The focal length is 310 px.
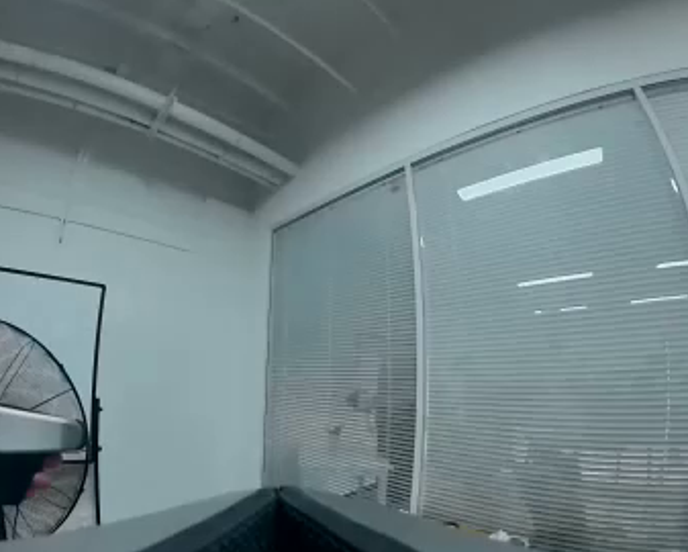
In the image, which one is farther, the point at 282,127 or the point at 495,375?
the point at 282,127

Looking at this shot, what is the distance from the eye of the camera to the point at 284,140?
2.483m

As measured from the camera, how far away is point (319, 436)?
159.1 centimetres

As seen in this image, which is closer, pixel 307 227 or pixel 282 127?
pixel 307 227

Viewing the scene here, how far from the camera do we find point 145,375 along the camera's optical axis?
1.518m

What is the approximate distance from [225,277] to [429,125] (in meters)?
1.603

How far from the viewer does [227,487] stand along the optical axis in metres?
1.643

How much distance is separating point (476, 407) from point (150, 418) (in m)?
1.740

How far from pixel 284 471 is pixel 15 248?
2144mm

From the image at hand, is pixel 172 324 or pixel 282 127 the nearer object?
pixel 172 324

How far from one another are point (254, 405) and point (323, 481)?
2.488ft

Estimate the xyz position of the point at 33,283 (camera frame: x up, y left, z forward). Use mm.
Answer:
(47, 1476, 1058)

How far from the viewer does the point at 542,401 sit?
1008 mm

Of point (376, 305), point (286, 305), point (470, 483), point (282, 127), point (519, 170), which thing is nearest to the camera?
point (470, 483)

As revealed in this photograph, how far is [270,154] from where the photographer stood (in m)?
2.132

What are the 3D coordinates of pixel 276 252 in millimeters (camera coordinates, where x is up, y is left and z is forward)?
(180, 486, 2244)

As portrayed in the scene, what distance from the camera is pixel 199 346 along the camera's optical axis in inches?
71.61

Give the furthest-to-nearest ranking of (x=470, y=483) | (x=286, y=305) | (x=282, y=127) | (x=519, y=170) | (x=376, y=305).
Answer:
(x=282, y=127) → (x=286, y=305) → (x=376, y=305) → (x=519, y=170) → (x=470, y=483)

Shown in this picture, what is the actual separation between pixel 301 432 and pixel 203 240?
1.482 meters

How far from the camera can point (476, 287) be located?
1296 millimetres

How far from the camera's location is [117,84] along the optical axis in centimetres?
134.1

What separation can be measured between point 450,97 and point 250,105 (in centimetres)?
168.3

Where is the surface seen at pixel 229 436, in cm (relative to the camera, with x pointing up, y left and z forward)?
(-105.9, 74.8, 176.9)
